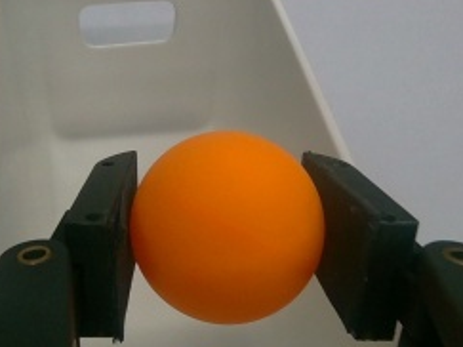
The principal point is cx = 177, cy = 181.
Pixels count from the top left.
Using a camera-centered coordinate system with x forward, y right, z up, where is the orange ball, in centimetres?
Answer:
(8.1, 1.0, -0.9)
